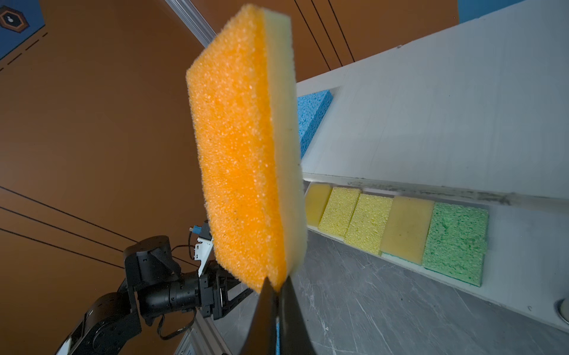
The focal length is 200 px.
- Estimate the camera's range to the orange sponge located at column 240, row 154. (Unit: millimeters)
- That's 87 mm.
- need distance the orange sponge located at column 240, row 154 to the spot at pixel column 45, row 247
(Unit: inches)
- The distance is about 27 in.
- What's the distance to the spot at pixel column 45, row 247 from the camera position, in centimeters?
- I'd say 48 cm.
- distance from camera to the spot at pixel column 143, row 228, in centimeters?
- 61 cm or so.
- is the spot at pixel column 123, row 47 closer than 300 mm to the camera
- No.
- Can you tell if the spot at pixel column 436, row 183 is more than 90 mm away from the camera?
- Yes.
